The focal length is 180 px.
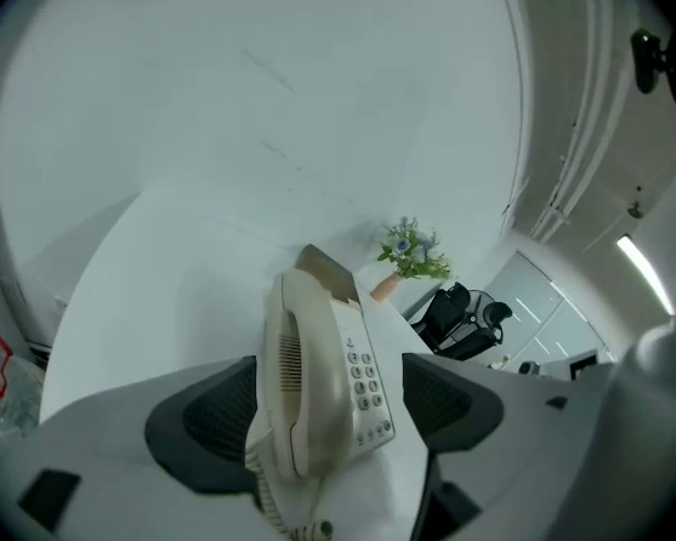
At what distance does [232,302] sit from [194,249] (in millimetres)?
106

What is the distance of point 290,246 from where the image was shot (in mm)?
498

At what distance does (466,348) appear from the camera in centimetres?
101.6

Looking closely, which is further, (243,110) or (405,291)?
(405,291)

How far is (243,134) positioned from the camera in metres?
0.266

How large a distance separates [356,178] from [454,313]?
160.6 cm

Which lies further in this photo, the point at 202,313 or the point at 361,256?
the point at 361,256

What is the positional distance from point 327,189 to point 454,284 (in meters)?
1.777

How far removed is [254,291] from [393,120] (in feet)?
1.710

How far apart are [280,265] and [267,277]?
0.077 meters

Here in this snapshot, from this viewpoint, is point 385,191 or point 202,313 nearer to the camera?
point 202,313

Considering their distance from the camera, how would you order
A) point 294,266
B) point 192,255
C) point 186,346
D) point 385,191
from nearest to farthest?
point 186,346
point 192,255
point 294,266
point 385,191

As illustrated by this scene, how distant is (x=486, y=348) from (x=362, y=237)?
1273 mm

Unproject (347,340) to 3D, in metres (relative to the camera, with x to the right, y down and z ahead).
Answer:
(0.013, 0.094, 0.238)

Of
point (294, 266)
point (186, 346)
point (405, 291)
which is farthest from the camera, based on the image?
point (405, 291)

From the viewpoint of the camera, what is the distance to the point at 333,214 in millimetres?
500

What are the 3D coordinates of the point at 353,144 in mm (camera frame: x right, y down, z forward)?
(40, -303, 389)

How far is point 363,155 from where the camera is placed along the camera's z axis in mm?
421

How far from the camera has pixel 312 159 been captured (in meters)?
0.369

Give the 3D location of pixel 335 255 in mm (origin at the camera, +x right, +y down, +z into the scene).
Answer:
(-8, -51, 617)

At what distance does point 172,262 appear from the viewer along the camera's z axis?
186 mm

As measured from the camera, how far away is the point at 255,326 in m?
0.224

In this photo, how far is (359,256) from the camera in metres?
0.693
